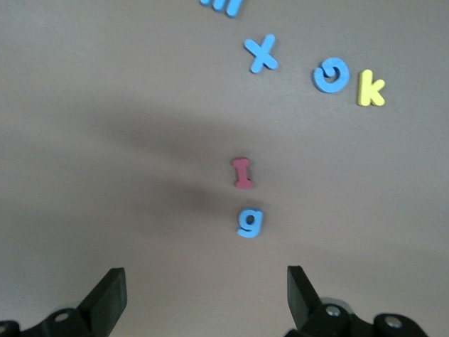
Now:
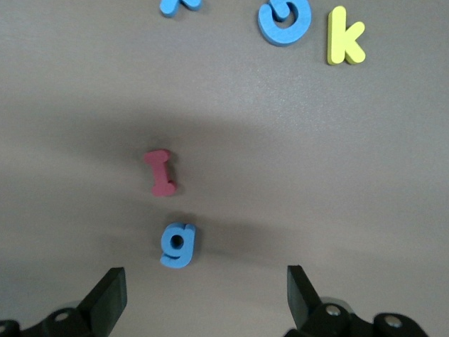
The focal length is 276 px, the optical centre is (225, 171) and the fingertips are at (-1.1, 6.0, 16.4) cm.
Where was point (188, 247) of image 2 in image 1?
[258, 224]
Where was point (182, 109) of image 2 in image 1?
[259, 132]
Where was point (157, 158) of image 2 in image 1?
[241, 163]
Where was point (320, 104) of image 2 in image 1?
[352, 131]
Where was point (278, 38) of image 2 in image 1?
[326, 88]
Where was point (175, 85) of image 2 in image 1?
[255, 116]
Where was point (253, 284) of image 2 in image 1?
[301, 253]
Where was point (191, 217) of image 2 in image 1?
[260, 204]
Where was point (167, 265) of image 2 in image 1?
[241, 235]
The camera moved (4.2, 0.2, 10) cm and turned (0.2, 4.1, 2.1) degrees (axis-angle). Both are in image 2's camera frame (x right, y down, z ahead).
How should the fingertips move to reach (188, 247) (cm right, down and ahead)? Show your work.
In image 1: (258, 224)
Lens distortion: small
With the camera's turn undone = (258, 224) rotated by (-0.2, -4.1, -2.1) degrees = (240, 224)
Shift in x = 240 - 188 = 52 px
Pixels from centre = 240 - 225 = 15 px
Depth = (focal length × move right - pixels from centre × move ahead) / shift = (276 × 4.2 - 15 × 10) / 52 = (1159.2 - 150) / 52 = 1009.2 / 52 = 19.4 cm
Right of the camera = (x - centre x) × depth / focal length = (188 - 225) × 19.4 / 276 = -2.6 cm
Down from the camera = (y - centre y) × depth / focal length = (247 - 171) × 19.4 / 276 = 5.3 cm
From the fingertips = (right, down, depth) - fingertips = (-2.6, 5.3, 19.4) - (-1.1, 6.0, 16.4) = (-1.5, -0.7, 3.0) cm
If I closed now, would that point be between the fingertips? no
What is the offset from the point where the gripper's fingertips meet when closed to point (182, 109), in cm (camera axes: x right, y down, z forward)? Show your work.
In image 1: (259, 132)
Lens distortion: small
With the camera's turn undone = (259, 132) rotated by (-0.2, -4.1, -2.1) degrees = (238, 132)
Shift in x = 238 - 182 = 56 px
Pixels from centre = 238 - 225 = 13 px
Depth = (focal length × move right - pixels from centre × move ahead) / shift = (276 × 4.2 - 13 × 10) / 56 = (1159.2 - 130) / 56 = 1029.2 / 56 = 18.4 cm
Right of the camera = (x - centre x) × depth / focal length = (182 - 225) × 18.4 / 276 = -2.9 cm
Down from the camera = (y - centre y) × depth / focal length = (109 - 171) × 18.4 / 276 = -4.1 cm
From the fingertips = (right, down, depth) - fingertips = (-2.9, -4.1, 18.4) - (-1.1, 6.0, 16.4) = (-1.8, -10.1, 2.0) cm
If I closed now, would that point be between the fingertips? no
